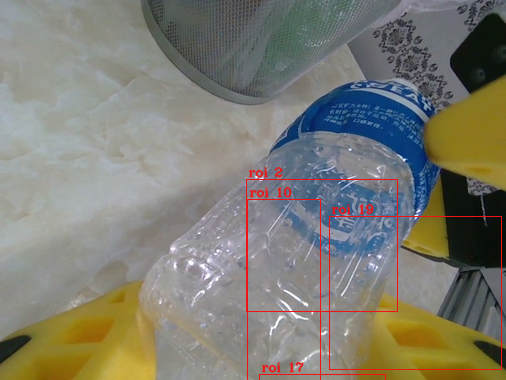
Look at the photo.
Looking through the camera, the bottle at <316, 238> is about 8.1cm away.
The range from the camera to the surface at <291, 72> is 34.4cm.
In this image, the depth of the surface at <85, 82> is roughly 27.5cm.
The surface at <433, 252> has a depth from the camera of 18.0cm.
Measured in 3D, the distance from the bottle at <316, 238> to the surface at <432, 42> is 64.9cm.
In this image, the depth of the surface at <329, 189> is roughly 9.0cm.
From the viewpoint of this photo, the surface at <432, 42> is 56.5cm away.
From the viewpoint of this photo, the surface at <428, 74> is 58.6cm away.
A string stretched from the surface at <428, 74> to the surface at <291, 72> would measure 39.3cm.
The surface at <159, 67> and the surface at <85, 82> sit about 8.2cm from each other.
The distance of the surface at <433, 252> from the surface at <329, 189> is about 12.9cm.
